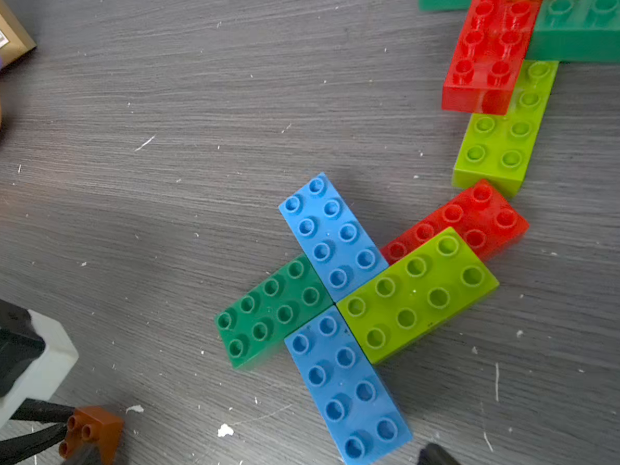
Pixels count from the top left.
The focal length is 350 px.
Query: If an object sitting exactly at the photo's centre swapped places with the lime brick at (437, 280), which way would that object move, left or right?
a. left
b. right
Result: b
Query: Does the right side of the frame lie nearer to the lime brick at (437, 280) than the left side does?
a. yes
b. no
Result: a
